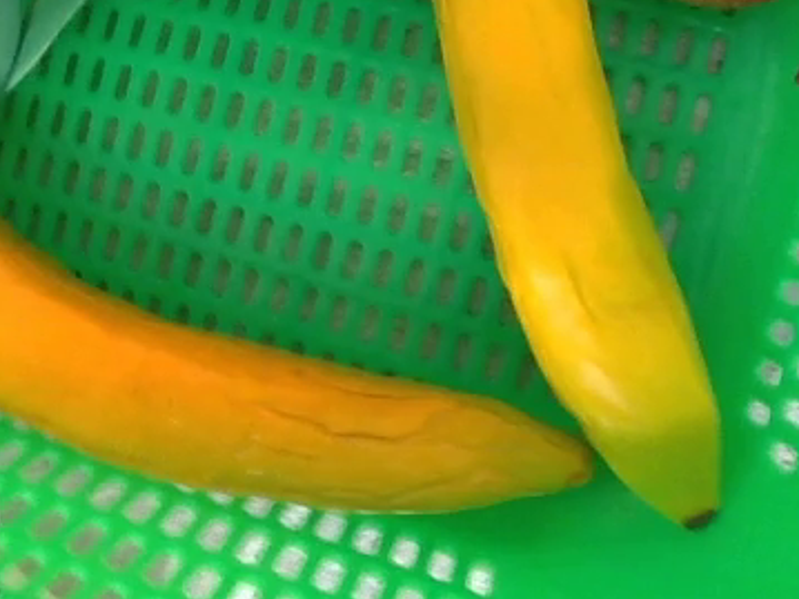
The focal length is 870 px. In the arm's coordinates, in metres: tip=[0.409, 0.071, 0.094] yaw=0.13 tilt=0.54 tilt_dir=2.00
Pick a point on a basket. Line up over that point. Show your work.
Basket: at (343, 161)
Spot straight below the gripper: (475, 394)
Gap right in the picture ≈ -0.030 m
Gap up in the picture ≈ 0.044 m
Picture right, in the arm's axes = (cos(yaw), sin(yaw)) = (cos(0.13), sin(0.13)) = (0.992, 0.130)
Picture up, in the arm's axes = (-sin(yaw), cos(yaw)) = (-0.130, 0.992)
Move = gap right × picture right + gap up × picture up = -0.030 × (0.992, 0.130) + 0.044 × (-0.130, 0.992) = (-0.035, 0.040) m
Target = tip + move = (0.409, 0.071) + (-0.035, 0.040) = (0.374, 0.111) m
Length of the move = √((-0.035)² + 0.040²) = 0.053 m
Lined up before moving (within 0.02 m)? 0.053 ≥ 0.02, so no
